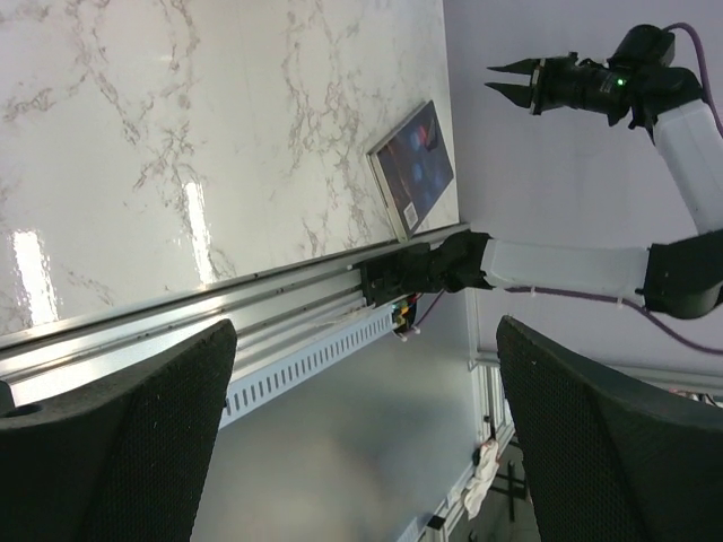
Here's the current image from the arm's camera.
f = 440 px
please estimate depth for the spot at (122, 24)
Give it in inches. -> 13.9 in
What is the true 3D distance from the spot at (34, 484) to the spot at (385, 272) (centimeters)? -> 59.4 cm
